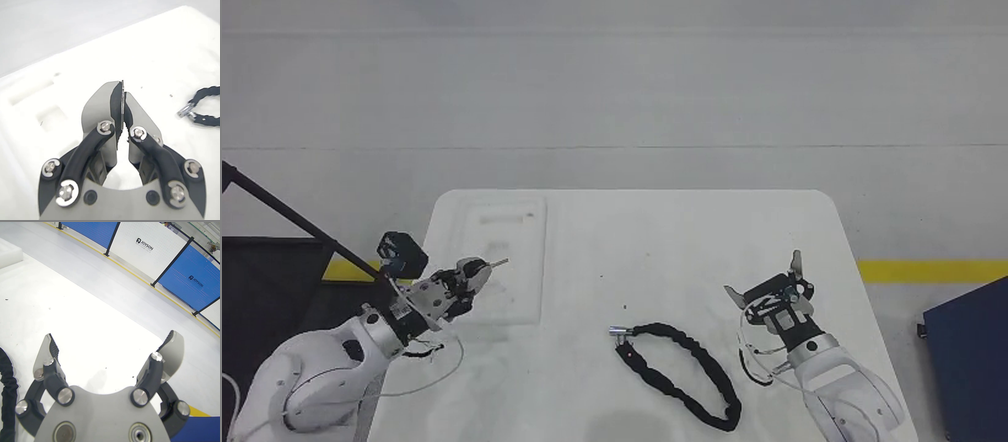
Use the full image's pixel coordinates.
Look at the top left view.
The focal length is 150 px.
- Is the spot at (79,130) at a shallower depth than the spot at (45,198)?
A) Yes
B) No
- B) No
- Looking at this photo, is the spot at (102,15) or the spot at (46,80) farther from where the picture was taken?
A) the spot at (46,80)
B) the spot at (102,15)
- B) the spot at (102,15)
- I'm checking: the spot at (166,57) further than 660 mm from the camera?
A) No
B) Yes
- A) No
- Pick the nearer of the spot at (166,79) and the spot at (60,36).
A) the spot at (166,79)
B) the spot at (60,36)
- A) the spot at (166,79)
